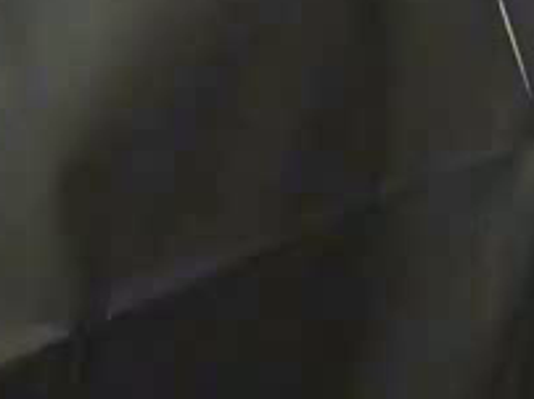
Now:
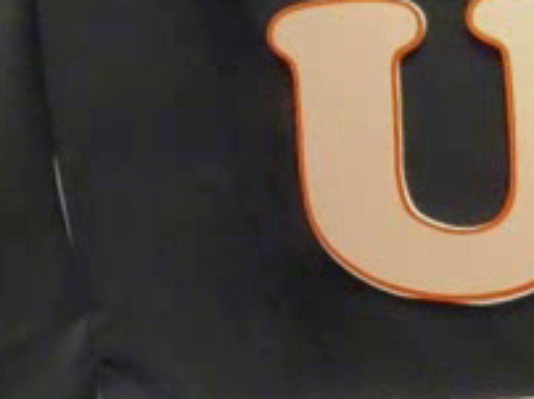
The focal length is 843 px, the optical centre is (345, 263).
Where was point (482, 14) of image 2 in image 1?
out of view
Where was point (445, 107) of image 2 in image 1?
out of view
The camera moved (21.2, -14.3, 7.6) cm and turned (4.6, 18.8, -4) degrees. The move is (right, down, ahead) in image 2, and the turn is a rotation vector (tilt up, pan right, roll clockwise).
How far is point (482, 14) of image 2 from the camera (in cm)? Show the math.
In image 1: out of view, so can't triangulate
Depth: about 67.4 cm
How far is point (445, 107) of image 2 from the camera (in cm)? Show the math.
In image 1: out of view, so can't triangulate
Depth: about 70.9 cm
